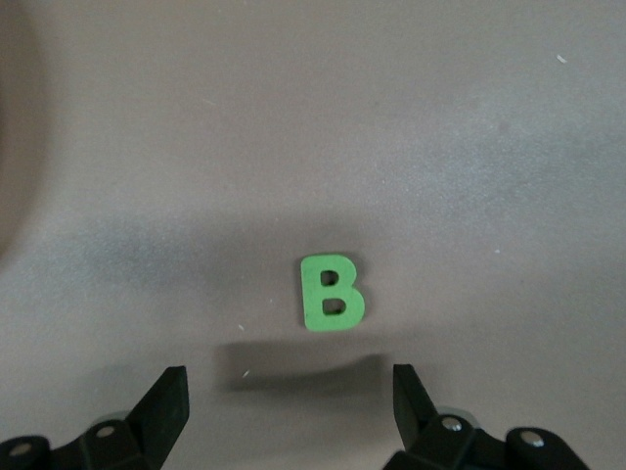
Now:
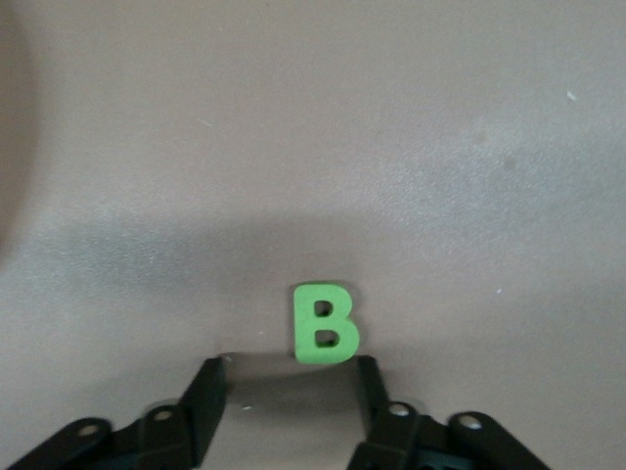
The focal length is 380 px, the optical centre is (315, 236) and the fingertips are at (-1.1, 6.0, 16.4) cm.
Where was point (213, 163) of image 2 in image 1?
[219, 140]
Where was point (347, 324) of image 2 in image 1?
[353, 292]
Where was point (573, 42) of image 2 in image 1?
[562, 6]
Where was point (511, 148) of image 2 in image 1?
[504, 113]
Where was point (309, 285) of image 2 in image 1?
[315, 256]
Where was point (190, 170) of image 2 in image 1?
[196, 149]
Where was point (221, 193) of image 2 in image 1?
[227, 168]
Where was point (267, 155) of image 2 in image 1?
[270, 130]
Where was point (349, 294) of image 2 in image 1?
[353, 263]
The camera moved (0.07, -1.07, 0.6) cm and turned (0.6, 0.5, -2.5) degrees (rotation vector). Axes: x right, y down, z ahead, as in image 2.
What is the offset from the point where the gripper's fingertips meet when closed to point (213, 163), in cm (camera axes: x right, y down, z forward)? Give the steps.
Match in image 1: (219, 140)
Lens distortion: small
Without the rotation = (219, 140) rotated by (-0.6, -0.5, 2.5) degrees = (220, 140)
Shift in y = 140 - 163 = -23 px
Pixels from centre = 140 - 236 = -96 px
Depth = (focal length * move down - pixels from centre * move ahead) / shift = (380 * (-1.07) - (-96) * 0.6) / (-23) = (-406.6 - (-57.6)) / (-23) = -349 / (-23) = 15.2 cm
Right of the camera = (x - centre x) * depth / focal length = (213 - 315) * 15.2 / 380 = -4.1 cm
Down from the camera = (y - centre y) * depth / focal length = (163 - 236) * 15.2 / 380 = -2.9 cm
Offset = (right, down, depth) - fingertips = (-4.1, -2.9, 15.2) - (-1.1, 6.0, 16.4) = (-3.0, -8.9, -1.2) cm
Is that point where the fingertips would close? no
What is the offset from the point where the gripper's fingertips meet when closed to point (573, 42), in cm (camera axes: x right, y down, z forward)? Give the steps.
Match in image 1: (562, 6)
Lens distortion: small
Without the rotation = (562, 6) rotated by (-0.6, -0.5, 2.5) degrees = (565, 23)
Shift in y = 23 - 42 = -19 px
Pixels from centre = 23 - 236 = -213 px
Depth = (focal length * move down - pixels from centre * move ahead) / shift = (380 * (-1.07) - (-213) * 0.6) / (-19) = (-406.6 - (-127.8)) / (-19) = -278.8 / (-19) = 14.7 cm
Right of the camera ~ 10.1 cm
Down from the camera ~ -7.6 cm
Offset = (right, down, depth) - fingertips = (10.1, -7.6, 14.7) - (-1.1, 6.0, 16.4) = (11.2, -13.6, -1.7) cm
Is that point where the fingertips would close? no
